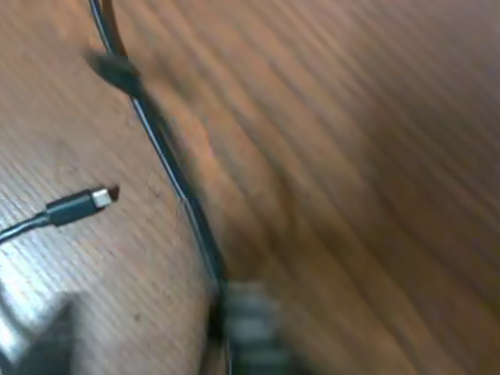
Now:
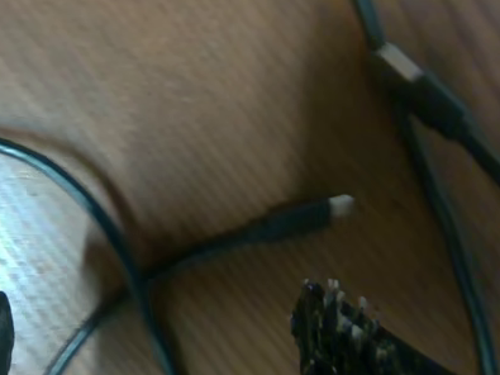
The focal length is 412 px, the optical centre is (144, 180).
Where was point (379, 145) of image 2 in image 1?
[138, 153]
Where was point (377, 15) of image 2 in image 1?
[133, 64]
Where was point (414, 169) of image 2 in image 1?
[166, 168]
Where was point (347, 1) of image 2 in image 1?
[110, 56]
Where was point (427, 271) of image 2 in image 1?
[181, 245]
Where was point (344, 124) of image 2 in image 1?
[112, 140]
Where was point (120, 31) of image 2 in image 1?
out of view
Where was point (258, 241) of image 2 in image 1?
[50, 227]
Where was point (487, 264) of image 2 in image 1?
[230, 237]
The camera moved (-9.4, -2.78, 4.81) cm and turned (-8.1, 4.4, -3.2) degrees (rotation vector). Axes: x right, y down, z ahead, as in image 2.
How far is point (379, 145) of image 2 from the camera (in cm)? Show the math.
Same point in image 1: (138, 153)
Lens distortion: small
Without the rotation = (138, 153) rotated by (8.1, -4.4, 3.2) degrees = (109, 92)
Disparity in x = 109 - 379 = -270 px
Pixels from centre = 109 - 144 = -35 px
Depth = (focal length · move right - pixels from centre · move ahead) / disparity = (412 · (-9.4) - (-35) · 4.81) / (-270) = (-3872.8 - (-168.35)) / (-270) = -3704.45 / (-270) = 13.7 cm
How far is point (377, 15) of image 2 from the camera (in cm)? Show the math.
Same point in image 1: (133, 64)
Lens distortion: small
Without the rotation = (133, 64) rotated by (8.1, -4.4, 3.2) degrees = (108, -4)
Disparity in x = 108 - 377 = -269 px
Pixels from centre = 108 - 144 = -36 px
Depth = (focal length · move right - pixels from centre · move ahead) / disparity = (412 · (-9.4) - (-36) · 4.81) / (-269) = (-3872.8 - (-173.16)) / (-269) = -3699.64 / (-269) = 13.8 cm
